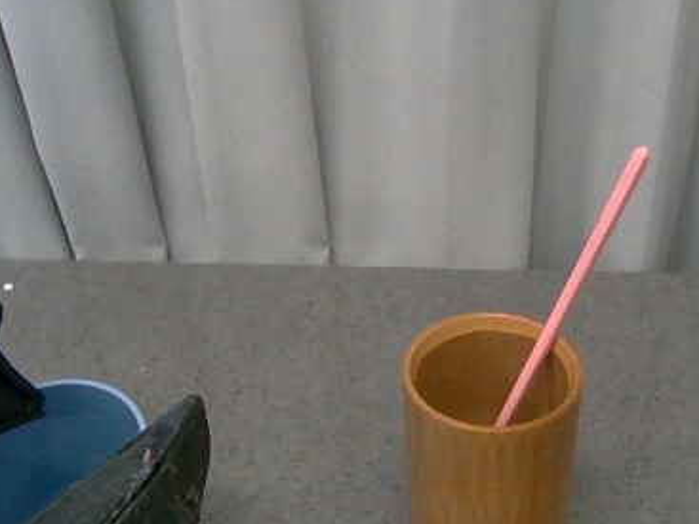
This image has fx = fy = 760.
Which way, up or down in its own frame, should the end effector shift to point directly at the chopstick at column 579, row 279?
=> Shift down.
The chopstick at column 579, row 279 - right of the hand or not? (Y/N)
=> Y
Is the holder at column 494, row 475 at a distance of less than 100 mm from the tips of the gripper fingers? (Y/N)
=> N
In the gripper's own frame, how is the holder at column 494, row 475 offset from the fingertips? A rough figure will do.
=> You'd move 1 cm right, 17 cm down and 15 cm forward.
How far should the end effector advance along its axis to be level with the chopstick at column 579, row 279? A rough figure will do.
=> Still 22 cm.
